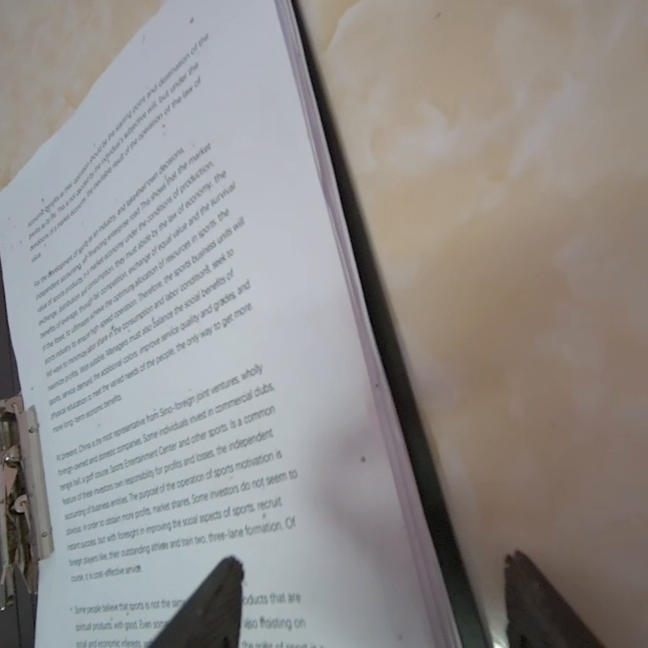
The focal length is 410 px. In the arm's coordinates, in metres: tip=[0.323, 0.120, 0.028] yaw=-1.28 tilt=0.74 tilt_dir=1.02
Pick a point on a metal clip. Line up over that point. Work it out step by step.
Metal clip: at (24, 521)
Where the gripper would land: (404, 549)
Error right in the image ≈ -0.208 m
Error up in the image ≈ -0.024 m, after correcting for the viewing angle (in raw pixels, the point is above the landing spot)
Image right, in the arm's axes = (cos(yaw), sin(yaw)) = (cos(-1.28), sin(-1.28)) = (0.287, -0.958)
Image up, in the arm's axes = (-sin(yaw), cos(yaw)) = (0.958, 0.287)
Move = error right * image right + error up * image up = -0.208 * (0.287, -0.958) + (-0.024) * (0.958, 0.287) = (-0.083, 0.192) m
Goal = tip + move = (0.323, 0.120) + (-0.083, 0.192) = (0.240, 0.312) m
Length of the move = sqrt((-0.083)^2 + 0.192^2) = 0.209 m
Lined up already (within 0.02 m)? 0.209 >= 0.02, so no
